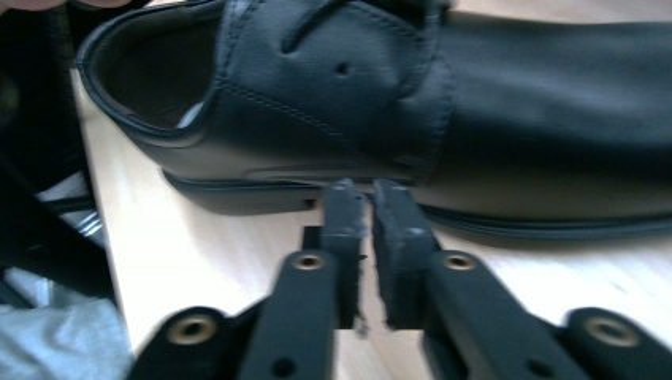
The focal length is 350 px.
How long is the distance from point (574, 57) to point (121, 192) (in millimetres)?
280

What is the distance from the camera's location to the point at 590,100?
0.117m

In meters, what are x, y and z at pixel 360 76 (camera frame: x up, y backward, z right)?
(0.038, -0.115, 0.009)

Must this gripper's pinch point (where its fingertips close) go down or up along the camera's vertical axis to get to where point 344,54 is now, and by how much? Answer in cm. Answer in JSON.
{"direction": "up", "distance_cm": 4.9}

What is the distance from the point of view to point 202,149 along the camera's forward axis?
5.32 inches

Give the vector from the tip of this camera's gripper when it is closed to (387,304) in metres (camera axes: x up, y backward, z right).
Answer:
(-0.021, 0.030, 0.004)

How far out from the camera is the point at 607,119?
11.6 centimetres

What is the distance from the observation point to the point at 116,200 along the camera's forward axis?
0.251m

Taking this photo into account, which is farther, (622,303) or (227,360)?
(622,303)

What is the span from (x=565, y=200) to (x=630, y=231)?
3.1 centimetres

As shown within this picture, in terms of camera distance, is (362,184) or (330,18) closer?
(330,18)

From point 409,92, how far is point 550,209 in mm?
74

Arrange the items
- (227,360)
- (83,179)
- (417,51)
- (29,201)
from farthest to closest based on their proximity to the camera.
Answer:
(83,179) > (29,201) > (417,51) > (227,360)

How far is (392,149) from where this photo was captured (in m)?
0.114

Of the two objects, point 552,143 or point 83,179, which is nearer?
point 552,143

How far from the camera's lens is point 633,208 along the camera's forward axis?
0.417 ft

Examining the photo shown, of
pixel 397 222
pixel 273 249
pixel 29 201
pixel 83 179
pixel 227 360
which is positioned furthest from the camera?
pixel 83 179

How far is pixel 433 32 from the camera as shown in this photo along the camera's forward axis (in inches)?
3.81

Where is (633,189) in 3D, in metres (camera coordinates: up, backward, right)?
(0.000, -0.121, 0.105)

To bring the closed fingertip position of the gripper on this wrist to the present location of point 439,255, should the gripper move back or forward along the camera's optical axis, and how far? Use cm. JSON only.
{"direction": "back", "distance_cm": 3.8}

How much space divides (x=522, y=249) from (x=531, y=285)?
15 mm

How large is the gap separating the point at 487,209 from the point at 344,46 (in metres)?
0.083

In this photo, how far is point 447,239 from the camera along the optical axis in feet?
0.515

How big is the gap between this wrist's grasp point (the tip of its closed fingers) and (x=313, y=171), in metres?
0.028

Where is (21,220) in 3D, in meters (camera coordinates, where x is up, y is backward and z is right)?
(-0.030, -0.326, -0.299)

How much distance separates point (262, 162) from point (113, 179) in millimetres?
188

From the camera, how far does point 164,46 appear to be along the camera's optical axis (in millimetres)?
159
